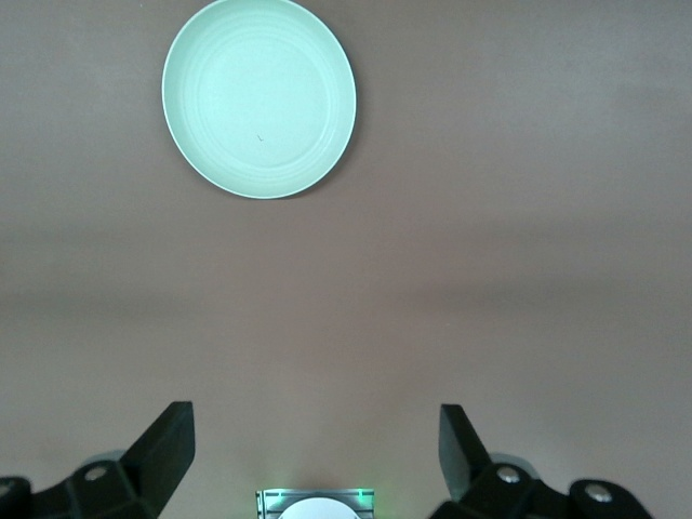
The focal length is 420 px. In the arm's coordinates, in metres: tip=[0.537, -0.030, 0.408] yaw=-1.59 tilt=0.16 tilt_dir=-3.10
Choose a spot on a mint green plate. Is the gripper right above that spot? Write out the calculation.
Mint green plate: pixel (257, 87)
Where the gripper would land: (334, 224)
Error right in the image: about -0.089 m
Error up in the image: about 0.171 m
Image right, in the arm's axes = (cos(yaw), sin(yaw)) = (cos(-1.59), sin(-1.59)) = (-0.019, -1.000)
Image up, in the arm's axes = (-sin(yaw), cos(yaw)) = (1.000, -0.019)
Move = error right * image right + error up * image up = -0.089 * (-0.019, -1.000) + 0.171 * (1.000, -0.019) = (0.173, 0.086) m
New position = tip + move = (0.537, -0.030) + (0.173, 0.086) = (0.710, 0.056) m
Distance to move = sqrt(0.173^2 + 0.086^2) = 0.193 m
Lined up (within 0.02 m)? 0.193 >= 0.02, so no
